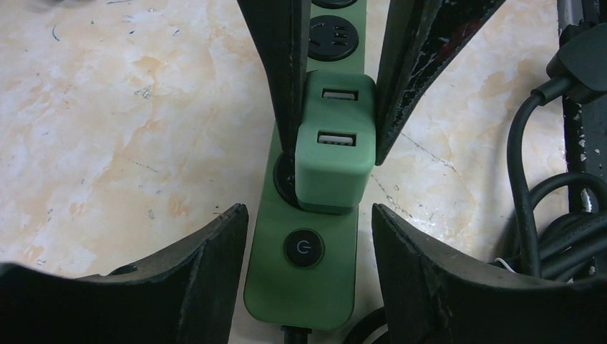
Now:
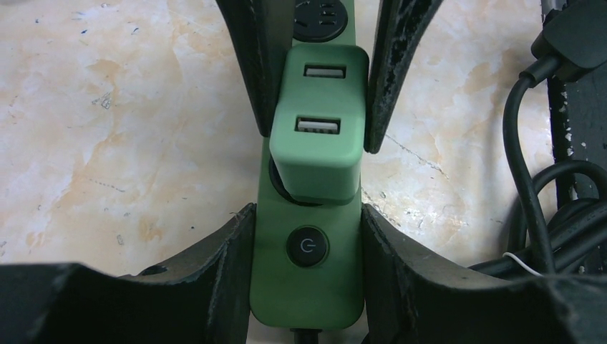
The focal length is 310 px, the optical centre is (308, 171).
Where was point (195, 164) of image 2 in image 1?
[222, 151]
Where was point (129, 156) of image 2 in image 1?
[164, 141]
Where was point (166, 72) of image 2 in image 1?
[201, 69]
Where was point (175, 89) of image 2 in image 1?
[209, 84]
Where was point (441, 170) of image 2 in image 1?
[453, 168]
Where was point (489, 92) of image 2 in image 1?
[504, 99]
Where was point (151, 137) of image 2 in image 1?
[184, 125]
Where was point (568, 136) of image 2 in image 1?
[582, 142]
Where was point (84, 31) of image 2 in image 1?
[131, 32]
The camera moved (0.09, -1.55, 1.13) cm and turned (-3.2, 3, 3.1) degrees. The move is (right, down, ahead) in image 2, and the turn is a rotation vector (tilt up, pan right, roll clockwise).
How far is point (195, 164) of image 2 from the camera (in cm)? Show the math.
Same point in image 1: (222, 151)
Lens distortion: small
With the camera's turn undone = (222, 151) rotated by (3.2, -3, -3.1) degrees = (202, 138)
Shift in y = 138 - 164 = -26 px
Pixels from centre = 138 - 171 = -33 px
Depth = (focal length · move down - pixels from centre · move ahead) / shift = (310 · (-1.55) - (-33) · 1.13) / (-26) = (-480.5 - (-37.29)) / (-26) = -443.21 / (-26) = 17.0 cm
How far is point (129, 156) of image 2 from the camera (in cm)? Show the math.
Same point in image 1: (164, 141)
Lens distortion: small
With the camera's turn undone = (164, 141) rotated by (3.2, -3, -3.1) degrees = (141, 131)
Shift in y = 131 - 156 = -25 px
Pixels from centre = 131 - 171 = -40 px
Depth = (focal length · move down - pixels from centre · move ahead) / shift = (310 · (-1.55) - (-40) · 1.13) / (-25) = (-480.5 - (-45.2)) / (-25) = -435.3 / (-25) = 17.4 cm
